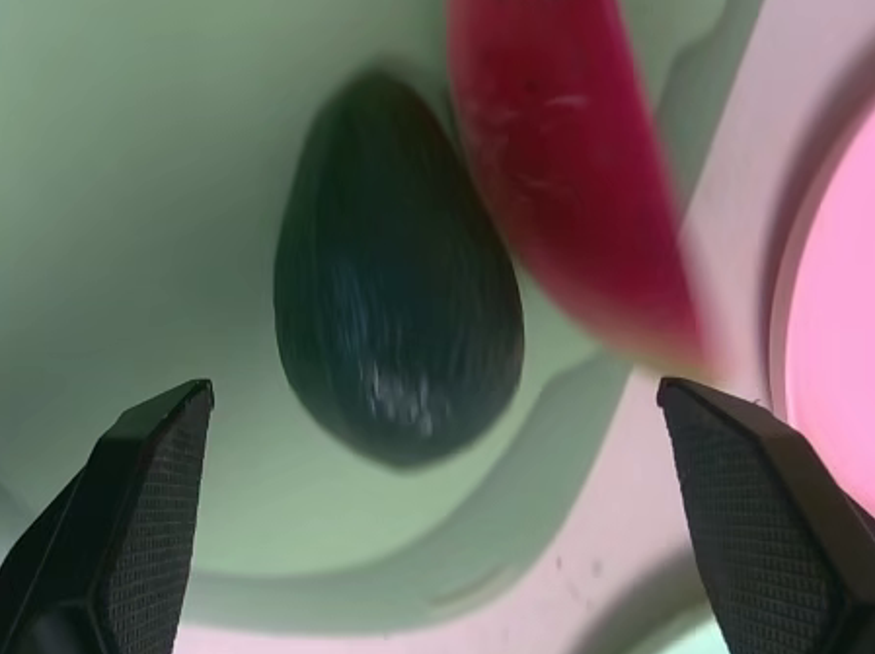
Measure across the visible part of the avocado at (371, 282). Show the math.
Real size ≈ 6.1 cm
Edge pixels: (276, 329), (491, 223)
Size in pixels = √((491 - 276)² + (329 - 223)²) = 240 px
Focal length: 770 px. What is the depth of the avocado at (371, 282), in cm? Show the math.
Depth = focal length × real size / size in pixels = 770 × 6.1 / 240 = 19.6 cm
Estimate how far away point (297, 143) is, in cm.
20.2
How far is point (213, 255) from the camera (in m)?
0.203
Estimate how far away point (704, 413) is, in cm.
11.2
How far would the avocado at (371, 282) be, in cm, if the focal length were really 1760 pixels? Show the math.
Depth = focal length × real size / size in pixels = 1760 × 6.1 / 240 = 44.7 cm
